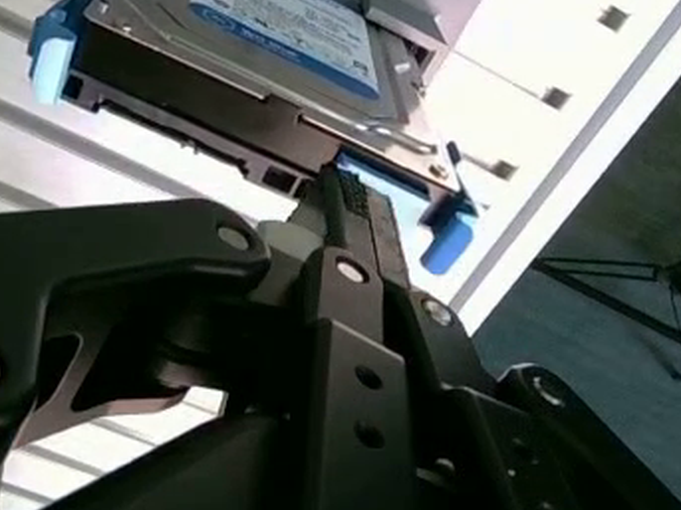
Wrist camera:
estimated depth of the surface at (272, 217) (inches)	14.9
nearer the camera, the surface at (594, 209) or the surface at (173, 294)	surface at (173, 294)
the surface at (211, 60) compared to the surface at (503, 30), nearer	surface at (211, 60)
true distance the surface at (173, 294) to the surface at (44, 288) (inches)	0.8
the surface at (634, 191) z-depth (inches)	50.7
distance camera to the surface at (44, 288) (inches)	3.4
